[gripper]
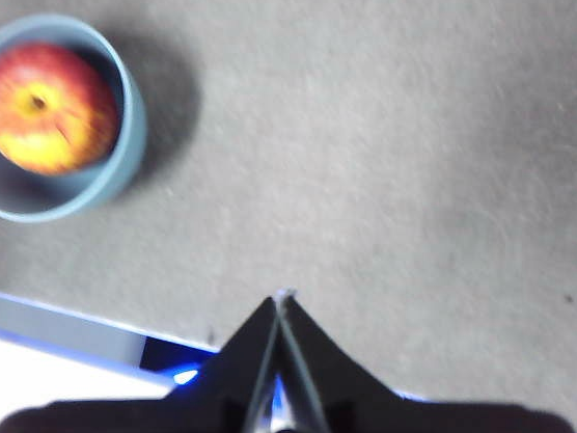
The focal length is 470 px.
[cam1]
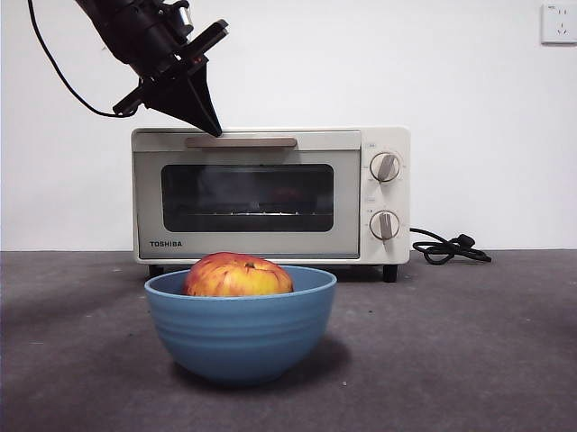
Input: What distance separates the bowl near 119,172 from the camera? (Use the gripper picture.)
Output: 270 mm
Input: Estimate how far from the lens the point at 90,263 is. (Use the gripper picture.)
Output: 320 mm
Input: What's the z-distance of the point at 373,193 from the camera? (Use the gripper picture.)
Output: 290 mm
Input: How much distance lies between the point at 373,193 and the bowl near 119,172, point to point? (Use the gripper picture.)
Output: 153 mm
